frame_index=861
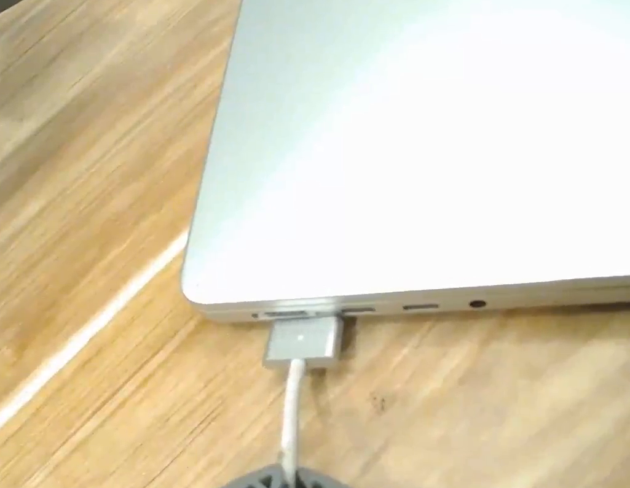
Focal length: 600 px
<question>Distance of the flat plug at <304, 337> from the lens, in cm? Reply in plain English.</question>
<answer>14.3 centimetres or so.</answer>
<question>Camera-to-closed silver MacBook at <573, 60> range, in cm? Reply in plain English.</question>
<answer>15.7 centimetres or so.</answer>
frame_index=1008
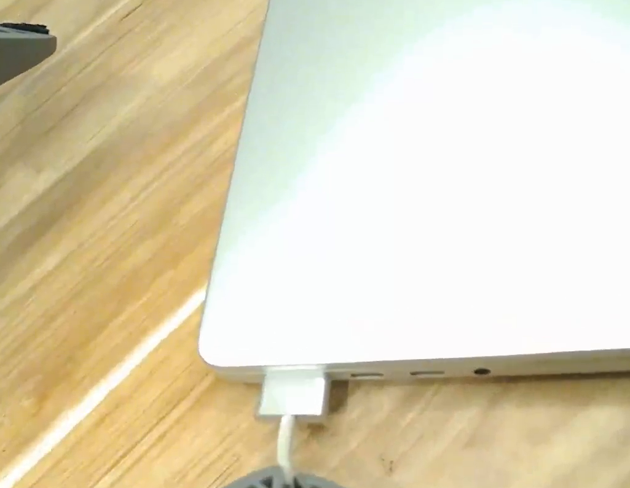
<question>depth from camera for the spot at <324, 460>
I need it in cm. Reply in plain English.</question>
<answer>Roughly 14.7 centimetres from the viewpoint.</answer>
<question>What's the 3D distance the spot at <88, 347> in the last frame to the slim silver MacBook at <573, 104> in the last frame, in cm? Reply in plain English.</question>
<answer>About 16.6 centimetres.</answer>
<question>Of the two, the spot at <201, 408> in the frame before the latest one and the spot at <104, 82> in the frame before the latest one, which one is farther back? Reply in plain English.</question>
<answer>The farther one is the spot at <104, 82> in the frame before the latest one.</answer>
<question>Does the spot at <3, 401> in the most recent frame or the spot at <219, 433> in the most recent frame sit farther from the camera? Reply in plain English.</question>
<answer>The spot at <3, 401> in the most recent frame is deeper.</answer>
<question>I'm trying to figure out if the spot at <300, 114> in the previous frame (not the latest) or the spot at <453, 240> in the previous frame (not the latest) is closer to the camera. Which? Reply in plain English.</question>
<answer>The spot at <453, 240> in the previous frame (not the latest) is in front.</answer>
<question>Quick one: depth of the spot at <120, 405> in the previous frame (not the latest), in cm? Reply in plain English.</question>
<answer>15.8 centimetres, roughly.</answer>
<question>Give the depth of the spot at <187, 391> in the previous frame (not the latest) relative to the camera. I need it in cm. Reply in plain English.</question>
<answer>15.4 centimetres, roughly.</answer>
